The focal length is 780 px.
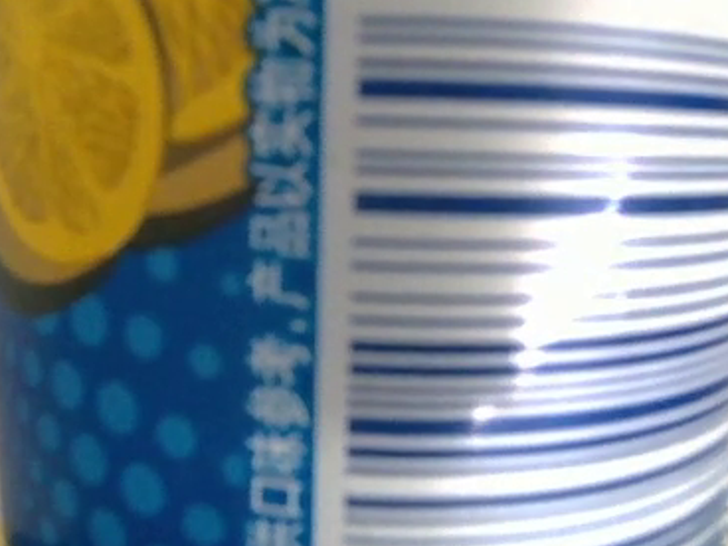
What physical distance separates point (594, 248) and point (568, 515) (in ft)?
0.054

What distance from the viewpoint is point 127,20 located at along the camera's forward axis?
0.046 m

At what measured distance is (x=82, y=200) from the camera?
0.049 metres

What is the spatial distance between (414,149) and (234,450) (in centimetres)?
2.1

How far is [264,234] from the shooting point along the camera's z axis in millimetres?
46

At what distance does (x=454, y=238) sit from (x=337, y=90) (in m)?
0.011

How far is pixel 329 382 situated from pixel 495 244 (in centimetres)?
1.3

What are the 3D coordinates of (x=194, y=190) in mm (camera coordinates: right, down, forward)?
(-10, -5, 46)

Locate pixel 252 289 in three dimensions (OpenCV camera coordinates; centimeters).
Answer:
(-0.7, 0.1, 4.6)

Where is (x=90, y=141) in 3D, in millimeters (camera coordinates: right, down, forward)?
(-17, -8, 48)

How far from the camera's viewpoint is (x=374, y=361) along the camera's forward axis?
0.046 meters

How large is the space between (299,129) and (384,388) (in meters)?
0.016

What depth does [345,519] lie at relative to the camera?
0.046 metres

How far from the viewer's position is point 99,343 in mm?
49

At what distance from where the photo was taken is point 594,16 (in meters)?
0.045

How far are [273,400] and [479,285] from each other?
0.014m

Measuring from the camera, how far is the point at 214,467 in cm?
4.7

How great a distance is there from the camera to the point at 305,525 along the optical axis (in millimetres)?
47
